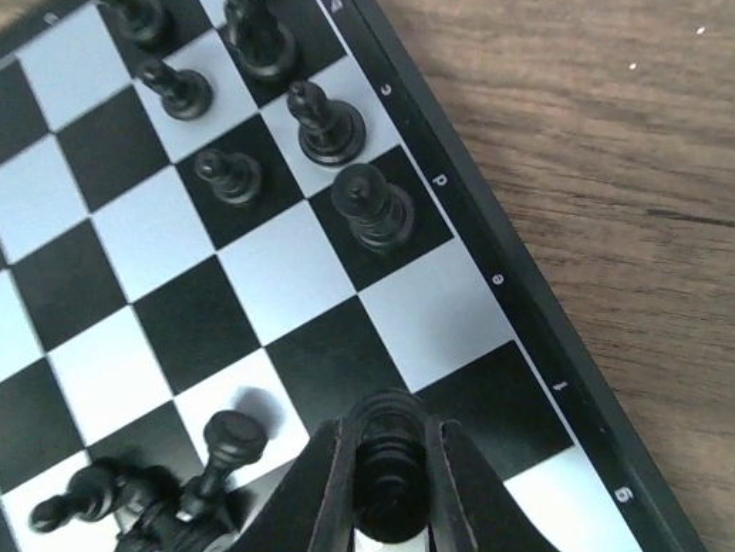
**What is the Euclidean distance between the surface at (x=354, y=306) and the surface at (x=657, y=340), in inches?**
Approximately 3.5 in.

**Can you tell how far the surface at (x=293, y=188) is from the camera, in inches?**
Approximately 6.4 in.

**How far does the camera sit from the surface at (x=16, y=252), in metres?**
Approximately 0.179 m.

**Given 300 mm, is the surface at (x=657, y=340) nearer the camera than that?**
Yes.

